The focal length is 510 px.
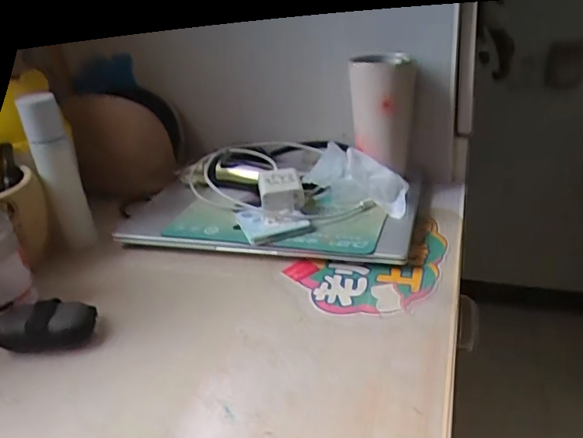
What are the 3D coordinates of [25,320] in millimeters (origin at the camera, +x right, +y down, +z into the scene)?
(-235, 90, 454)

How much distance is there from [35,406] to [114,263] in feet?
0.651

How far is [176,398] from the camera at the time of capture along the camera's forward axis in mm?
407

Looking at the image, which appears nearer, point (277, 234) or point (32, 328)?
point (32, 328)

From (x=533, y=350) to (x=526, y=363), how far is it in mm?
43

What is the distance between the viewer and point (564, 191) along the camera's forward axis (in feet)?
4.677

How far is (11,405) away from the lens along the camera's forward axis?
0.408 metres

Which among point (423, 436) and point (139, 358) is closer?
point (423, 436)

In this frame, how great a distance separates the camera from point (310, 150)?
2.217ft

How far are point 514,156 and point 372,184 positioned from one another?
735 millimetres

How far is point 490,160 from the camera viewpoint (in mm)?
1158

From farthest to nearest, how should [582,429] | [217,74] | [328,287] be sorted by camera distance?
[582,429]
[217,74]
[328,287]

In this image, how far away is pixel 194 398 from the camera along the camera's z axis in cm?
40.4

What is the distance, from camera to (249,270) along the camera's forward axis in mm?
542

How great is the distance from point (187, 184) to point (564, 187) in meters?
1.157

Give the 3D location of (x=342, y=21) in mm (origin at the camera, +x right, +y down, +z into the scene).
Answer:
(58, -223, 579)

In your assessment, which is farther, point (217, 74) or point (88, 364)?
point (217, 74)

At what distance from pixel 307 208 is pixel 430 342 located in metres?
0.230

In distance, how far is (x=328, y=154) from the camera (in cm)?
65.1

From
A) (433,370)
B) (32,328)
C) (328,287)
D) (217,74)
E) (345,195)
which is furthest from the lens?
(217,74)

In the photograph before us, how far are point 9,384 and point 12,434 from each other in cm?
6.1

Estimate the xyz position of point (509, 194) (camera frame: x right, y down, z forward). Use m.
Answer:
(0.599, -0.066, 1.392)

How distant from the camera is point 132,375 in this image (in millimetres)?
432
